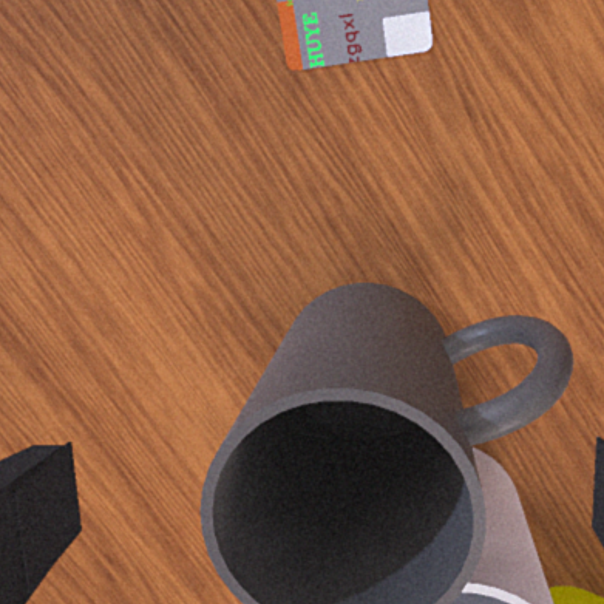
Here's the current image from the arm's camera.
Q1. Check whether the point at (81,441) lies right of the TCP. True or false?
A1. false

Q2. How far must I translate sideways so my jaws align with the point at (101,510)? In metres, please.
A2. 0.116 m left

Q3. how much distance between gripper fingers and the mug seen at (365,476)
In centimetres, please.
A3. 12.9 cm

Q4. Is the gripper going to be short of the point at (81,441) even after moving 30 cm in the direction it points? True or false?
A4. false

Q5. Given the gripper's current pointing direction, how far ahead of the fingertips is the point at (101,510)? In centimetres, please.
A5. 15.3 cm

